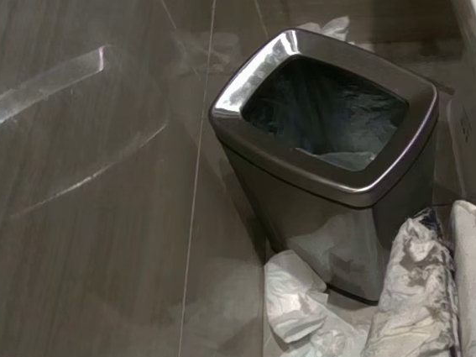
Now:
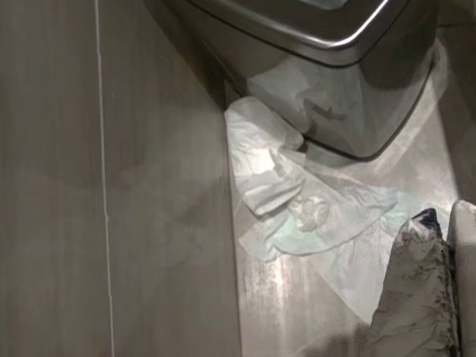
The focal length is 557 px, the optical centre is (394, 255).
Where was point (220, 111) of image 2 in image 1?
[261, 264]
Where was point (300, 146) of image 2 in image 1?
[324, 290]
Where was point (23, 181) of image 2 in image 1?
[143, 262]
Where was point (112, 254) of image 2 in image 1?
[182, 336]
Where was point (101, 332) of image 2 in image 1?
out of view
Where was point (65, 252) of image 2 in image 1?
[157, 319]
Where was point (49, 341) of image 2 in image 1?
out of view
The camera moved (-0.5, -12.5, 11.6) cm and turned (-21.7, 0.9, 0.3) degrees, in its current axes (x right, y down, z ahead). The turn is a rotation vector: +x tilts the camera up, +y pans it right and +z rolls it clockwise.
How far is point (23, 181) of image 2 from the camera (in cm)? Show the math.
Match in image 1: (143, 262)
Lens distortion: small
With the camera's turn undone = (143, 262) rotated by (21.7, -0.9, -0.3) degrees = (114, 42)
Shift in y = 42 - 181 = -139 px
Pixels from centre = 42 - 255 = -213 px
Depth = (focal length * move down - pixels from centre * move ahead) / shift = (557 * (-12.5) - (-213) * 11.6) / (-139) = (-6962.5 - (-2470.8)) / (-139) = -4491.7 / (-139) = 32.3 cm
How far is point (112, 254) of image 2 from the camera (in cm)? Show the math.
Match in image 1: (182, 336)
Lens distortion: small
With the camera's turn undone = (182, 336) rotated by (21.7, -0.9, -0.3) degrees = (168, 123)
Shift in y = 123 - 254 = -131 px
Pixels from centre = 123 - 255 = -132 px
Depth = (focal length * move down - pixels from centre * move ahead) / shift = (557 * (-12.5) - (-132) * 11.6) / (-131) = (-6962.5 - (-1531.2)) / (-131) = -5431.3 / (-131) = 41.5 cm
